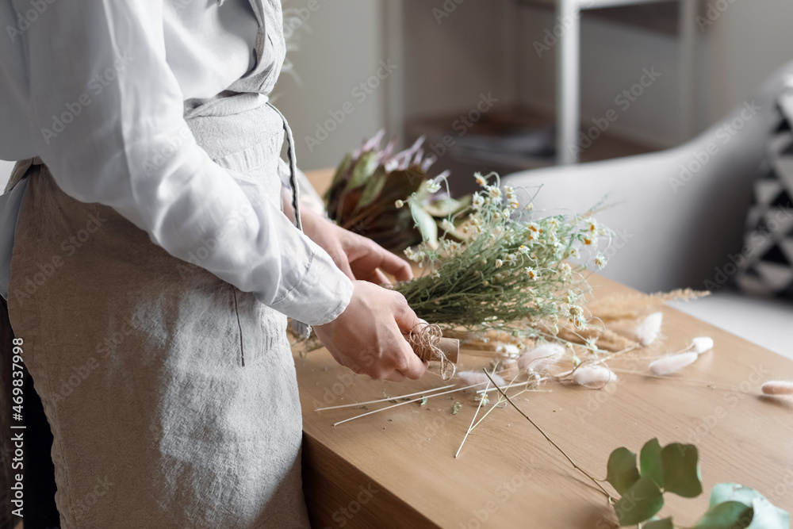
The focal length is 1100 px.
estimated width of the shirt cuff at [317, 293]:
6.2 centimeters
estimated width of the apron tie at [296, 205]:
0.9 centimeters
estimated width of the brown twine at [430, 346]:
4.1 centimeters
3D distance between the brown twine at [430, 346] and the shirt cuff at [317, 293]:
24.4 centimeters
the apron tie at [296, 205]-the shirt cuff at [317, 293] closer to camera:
The shirt cuff
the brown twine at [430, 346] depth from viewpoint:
147.7 centimeters
